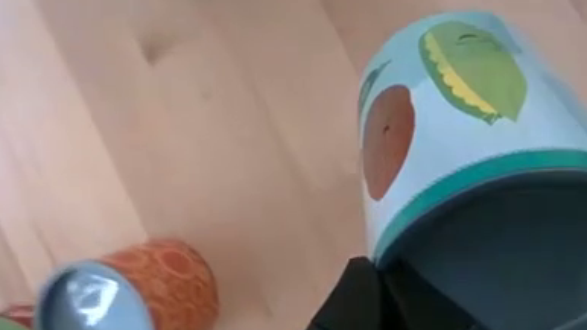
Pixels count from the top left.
farthest of the spot at column 146, row 314 and the spot at column 5, row 242 ... The spot at column 5, row 242
camera-nearest of the spot at column 151, row 160 and the spot at column 458, row 69 ... The spot at column 458, row 69
the spot at column 5, row 23 depth value ... 30.0 cm
